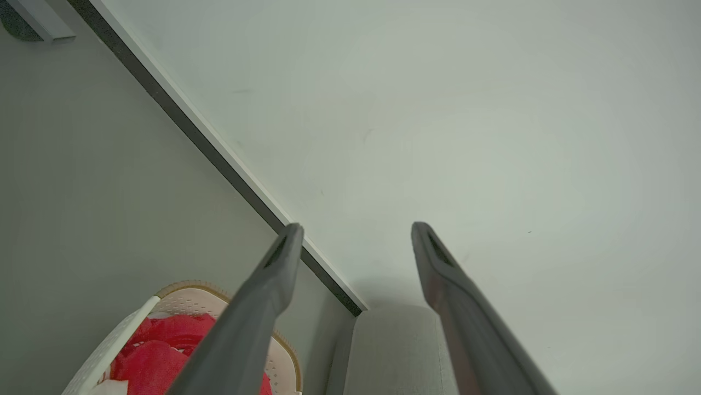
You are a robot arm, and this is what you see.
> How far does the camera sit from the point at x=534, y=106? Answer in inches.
19.4 in
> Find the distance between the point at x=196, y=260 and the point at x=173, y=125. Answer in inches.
12.6 in
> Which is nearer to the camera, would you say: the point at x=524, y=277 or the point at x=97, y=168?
the point at x=97, y=168
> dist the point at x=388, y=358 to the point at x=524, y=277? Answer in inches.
17.4 in
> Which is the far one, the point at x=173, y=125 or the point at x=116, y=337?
the point at x=173, y=125
